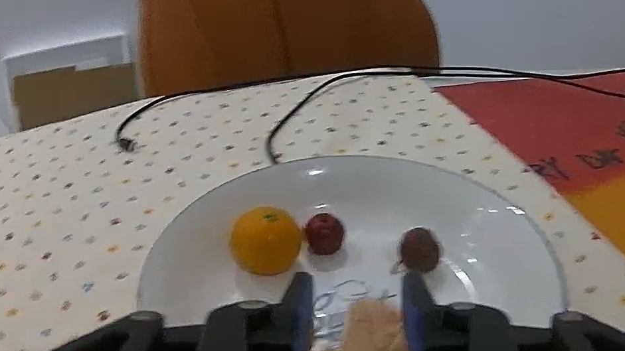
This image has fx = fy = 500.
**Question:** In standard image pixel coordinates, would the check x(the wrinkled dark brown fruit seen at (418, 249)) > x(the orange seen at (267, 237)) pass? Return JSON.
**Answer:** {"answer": "yes"}

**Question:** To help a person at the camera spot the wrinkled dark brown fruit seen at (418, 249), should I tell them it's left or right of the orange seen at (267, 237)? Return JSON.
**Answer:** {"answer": "right"}

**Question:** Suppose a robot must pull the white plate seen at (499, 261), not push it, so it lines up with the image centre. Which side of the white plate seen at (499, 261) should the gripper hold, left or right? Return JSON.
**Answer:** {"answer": "left"}

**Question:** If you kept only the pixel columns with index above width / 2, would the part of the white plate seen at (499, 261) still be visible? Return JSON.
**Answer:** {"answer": "yes"}

